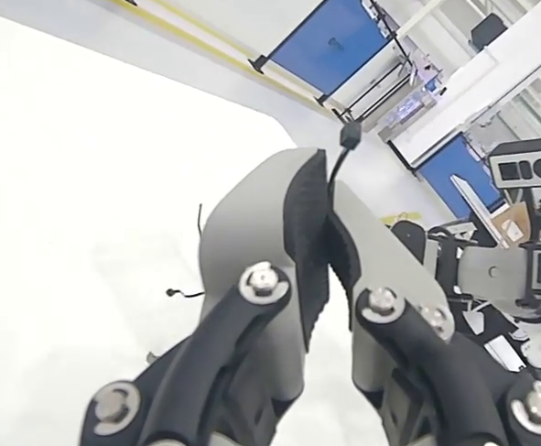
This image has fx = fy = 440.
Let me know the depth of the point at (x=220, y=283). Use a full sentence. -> The distance from the camera to the point at (x=220, y=283) is 10.0 cm.
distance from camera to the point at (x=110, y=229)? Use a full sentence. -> In this image, the depth of the point at (x=110, y=229) is roughly 36.4 cm.
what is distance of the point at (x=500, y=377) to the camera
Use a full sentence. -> Seen from the camera, the point at (x=500, y=377) lies at a depth of 7.6 cm.
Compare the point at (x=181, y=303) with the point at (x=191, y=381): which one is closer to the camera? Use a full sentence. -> Comparing the point at (x=181, y=303) and the point at (x=191, y=381), the smaller distance from the camera belongs to the point at (x=191, y=381).
